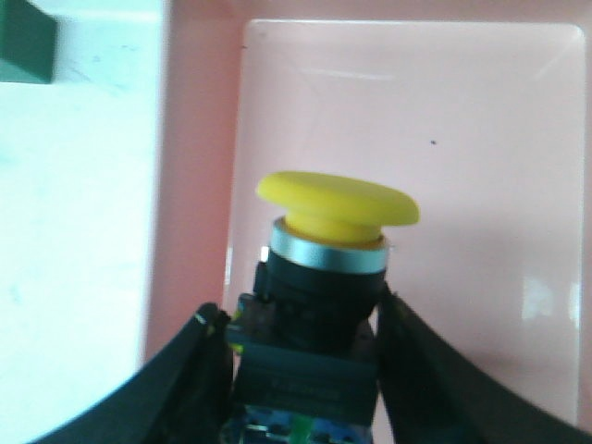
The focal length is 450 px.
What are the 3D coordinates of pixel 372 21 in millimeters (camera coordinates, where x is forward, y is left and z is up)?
(301, -52, 124)

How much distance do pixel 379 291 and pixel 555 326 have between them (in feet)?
0.720

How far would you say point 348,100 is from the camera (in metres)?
0.301

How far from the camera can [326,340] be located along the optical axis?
103 millimetres

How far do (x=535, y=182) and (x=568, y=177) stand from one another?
0.064 feet

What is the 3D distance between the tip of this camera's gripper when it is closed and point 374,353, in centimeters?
2.1

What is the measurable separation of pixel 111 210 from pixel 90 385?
120mm

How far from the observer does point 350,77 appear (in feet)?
0.990

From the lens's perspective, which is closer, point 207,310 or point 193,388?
point 193,388

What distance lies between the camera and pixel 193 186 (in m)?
0.245

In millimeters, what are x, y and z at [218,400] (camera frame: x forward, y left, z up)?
(95, 15, -39)

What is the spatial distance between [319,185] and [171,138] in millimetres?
134

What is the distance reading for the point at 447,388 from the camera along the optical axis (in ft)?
0.244

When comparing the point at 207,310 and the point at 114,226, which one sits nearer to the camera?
the point at 207,310

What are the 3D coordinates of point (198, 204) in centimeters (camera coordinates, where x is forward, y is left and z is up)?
(25.2, 5.2, 0.4)

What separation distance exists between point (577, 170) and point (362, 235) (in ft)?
0.783

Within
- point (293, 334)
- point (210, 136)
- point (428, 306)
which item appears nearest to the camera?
point (293, 334)

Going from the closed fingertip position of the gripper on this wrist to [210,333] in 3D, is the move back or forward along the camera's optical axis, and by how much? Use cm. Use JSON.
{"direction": "back", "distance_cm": 2.1}

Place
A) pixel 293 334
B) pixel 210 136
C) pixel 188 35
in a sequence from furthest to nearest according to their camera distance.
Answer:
pixel 210 136
pixel 188 35
pixel 293 334

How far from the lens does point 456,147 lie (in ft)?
0.952

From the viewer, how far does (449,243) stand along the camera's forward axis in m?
0.286

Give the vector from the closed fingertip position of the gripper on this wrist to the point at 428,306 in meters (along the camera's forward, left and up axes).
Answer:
(0.168, -0.082, -0.027)

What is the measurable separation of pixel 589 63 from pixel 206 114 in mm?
235

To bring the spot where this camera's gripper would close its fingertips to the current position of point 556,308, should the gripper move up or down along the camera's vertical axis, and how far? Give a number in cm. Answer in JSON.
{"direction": "down", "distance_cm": 2.6}

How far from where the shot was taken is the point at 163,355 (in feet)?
0.290

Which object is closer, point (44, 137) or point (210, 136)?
point (210, 136)

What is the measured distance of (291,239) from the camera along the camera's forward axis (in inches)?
4.07
